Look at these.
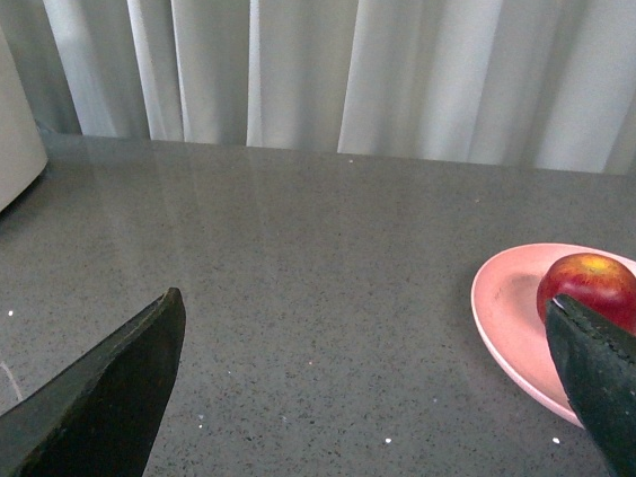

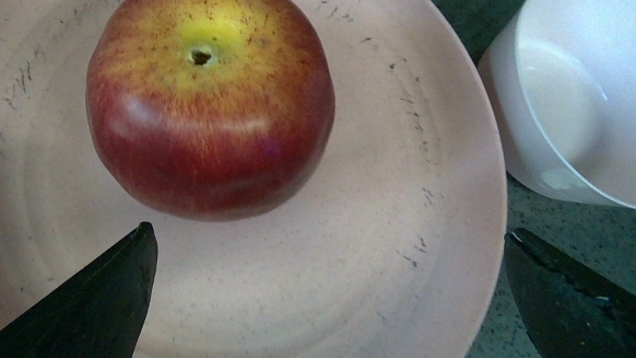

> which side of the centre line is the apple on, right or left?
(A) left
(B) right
(A) left
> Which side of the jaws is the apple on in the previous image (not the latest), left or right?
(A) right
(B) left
(A) right
